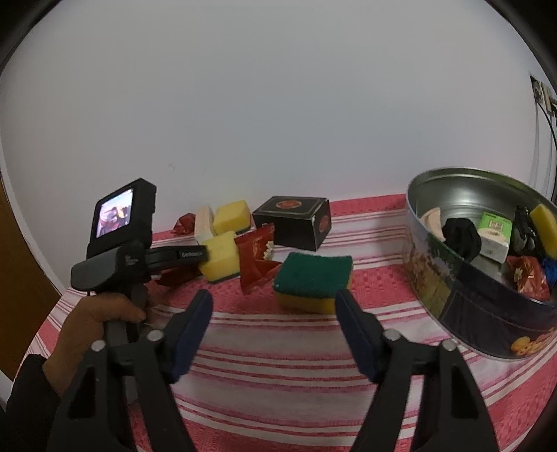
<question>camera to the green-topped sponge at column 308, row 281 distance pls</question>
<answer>approximately 18.4 centimeters</answer>
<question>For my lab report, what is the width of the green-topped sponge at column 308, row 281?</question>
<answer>approximately 6.8 centimeters</answer>
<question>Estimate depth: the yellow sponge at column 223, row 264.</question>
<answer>approximately 24.4 centimeters</answer>
